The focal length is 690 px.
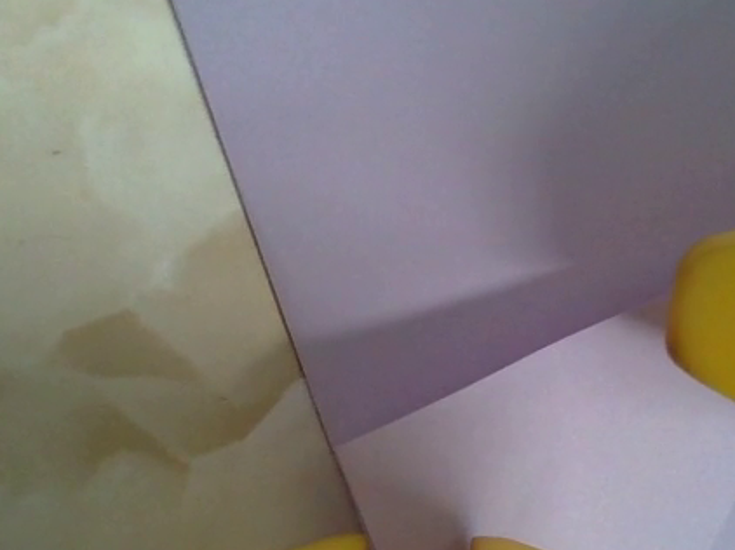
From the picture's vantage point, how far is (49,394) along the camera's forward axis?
0.249 feet

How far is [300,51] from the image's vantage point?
9.7 centimetres

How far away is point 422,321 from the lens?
0.106 meters

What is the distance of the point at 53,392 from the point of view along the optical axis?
7.6 centimetres

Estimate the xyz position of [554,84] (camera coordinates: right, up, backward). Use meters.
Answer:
(0.034, 0.035, -0.125)

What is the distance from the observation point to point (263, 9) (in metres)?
0.094

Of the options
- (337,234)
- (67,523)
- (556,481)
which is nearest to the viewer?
(67,523)

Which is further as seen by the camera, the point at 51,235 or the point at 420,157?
the point at 420,157

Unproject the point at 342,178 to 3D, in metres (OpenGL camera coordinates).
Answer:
(-0.003, 0.014, -0.100)

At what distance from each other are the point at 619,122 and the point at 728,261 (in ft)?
0.225

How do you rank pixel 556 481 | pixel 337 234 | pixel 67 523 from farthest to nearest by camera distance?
pixel 556 481
pixel 337 234
pixel 67 523

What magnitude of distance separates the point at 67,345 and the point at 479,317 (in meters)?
0.063

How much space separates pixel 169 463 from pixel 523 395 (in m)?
0.062

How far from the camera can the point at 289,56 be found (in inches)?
3.78

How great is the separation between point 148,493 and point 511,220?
2.83 inches

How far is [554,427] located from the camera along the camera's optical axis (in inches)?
4.77

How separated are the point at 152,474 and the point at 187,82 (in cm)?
4.8

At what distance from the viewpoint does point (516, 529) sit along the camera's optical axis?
0.114 metres

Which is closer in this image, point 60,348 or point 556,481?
point 60,348

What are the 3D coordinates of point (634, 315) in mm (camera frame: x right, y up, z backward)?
(54, -8, -133)

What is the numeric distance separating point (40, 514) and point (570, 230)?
9.5 centimetres

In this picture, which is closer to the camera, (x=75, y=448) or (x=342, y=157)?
(x=75, y=448)

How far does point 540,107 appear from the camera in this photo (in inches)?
4.86
